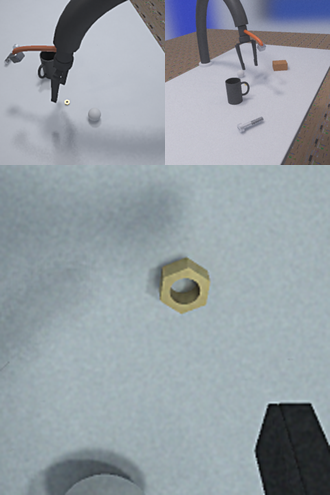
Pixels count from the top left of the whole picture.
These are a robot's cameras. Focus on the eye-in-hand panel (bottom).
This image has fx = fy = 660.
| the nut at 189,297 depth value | 0.236 meters |
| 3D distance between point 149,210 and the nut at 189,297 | 0.035 meters |
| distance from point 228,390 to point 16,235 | 0.103 meters |
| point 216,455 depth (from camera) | 0.284 meters |
